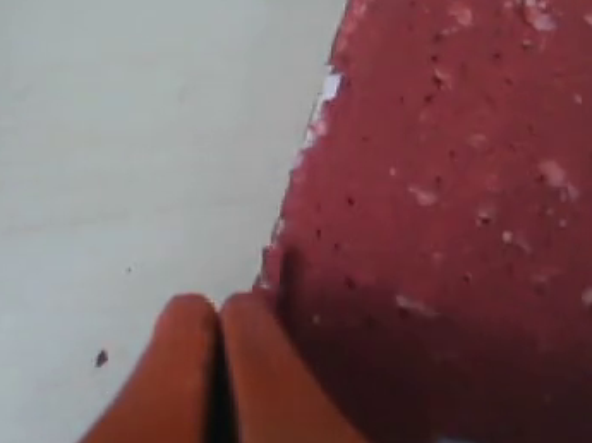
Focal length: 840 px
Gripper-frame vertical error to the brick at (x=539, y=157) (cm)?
up: 2.2
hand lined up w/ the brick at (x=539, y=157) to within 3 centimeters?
no
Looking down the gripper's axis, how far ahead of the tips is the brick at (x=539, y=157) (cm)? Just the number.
2.2
